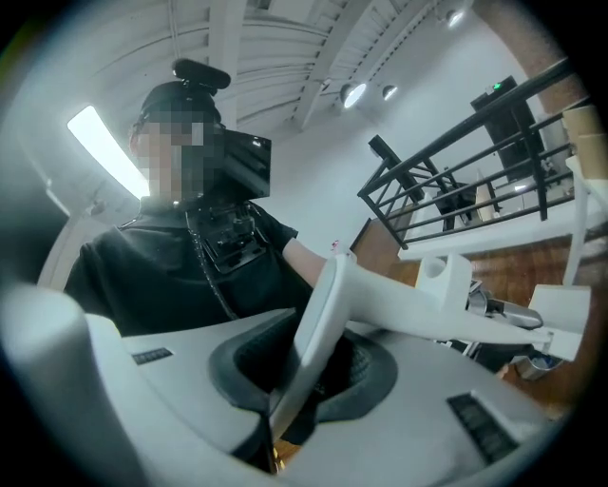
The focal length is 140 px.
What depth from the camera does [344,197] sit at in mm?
2892

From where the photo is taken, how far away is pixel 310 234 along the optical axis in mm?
2536

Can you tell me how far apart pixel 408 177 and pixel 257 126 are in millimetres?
2697

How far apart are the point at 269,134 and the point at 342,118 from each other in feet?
7.849

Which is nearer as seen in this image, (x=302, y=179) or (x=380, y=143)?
(x=380, y=143)

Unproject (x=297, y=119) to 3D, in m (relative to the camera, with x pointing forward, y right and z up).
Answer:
(2.617, -0.153, 2.670)

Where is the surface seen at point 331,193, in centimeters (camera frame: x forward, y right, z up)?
(279.4, 53.3, 93.9)

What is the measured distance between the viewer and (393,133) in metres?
3.883

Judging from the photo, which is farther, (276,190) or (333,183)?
(333,183)

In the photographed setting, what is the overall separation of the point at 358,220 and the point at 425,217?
1426 mm

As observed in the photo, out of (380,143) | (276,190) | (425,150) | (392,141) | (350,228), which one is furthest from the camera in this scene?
(392,141)

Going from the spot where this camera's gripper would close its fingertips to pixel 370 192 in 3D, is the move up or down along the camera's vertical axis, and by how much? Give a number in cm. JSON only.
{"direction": "up", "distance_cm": 51.2}

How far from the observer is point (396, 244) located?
5.941ft

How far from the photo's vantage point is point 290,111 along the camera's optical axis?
240.5cm

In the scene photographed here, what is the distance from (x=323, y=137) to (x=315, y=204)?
5.998ft

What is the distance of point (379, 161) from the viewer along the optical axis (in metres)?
3.532

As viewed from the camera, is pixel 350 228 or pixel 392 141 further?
pixel 392 141

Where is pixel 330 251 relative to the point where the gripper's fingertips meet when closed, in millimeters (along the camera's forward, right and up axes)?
(2414, 460, -155)

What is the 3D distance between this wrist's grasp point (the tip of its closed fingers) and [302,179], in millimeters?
2811

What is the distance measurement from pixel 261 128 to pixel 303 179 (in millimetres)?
1311

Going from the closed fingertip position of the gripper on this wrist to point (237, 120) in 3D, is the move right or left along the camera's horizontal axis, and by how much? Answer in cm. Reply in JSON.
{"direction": "left", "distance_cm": 102.9}

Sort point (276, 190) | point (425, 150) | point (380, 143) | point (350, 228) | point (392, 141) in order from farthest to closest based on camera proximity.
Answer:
point (392, 141), point (350, 228), point (276, 190), point (380, 143), point (425, 150)

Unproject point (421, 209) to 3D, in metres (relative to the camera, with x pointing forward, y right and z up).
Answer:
(1.691, 1.665, 0.431)

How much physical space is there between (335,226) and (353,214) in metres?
0.559

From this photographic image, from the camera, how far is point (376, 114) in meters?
3.869

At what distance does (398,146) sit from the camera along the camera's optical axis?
398.8cm

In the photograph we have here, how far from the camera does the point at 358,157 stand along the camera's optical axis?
3.236m
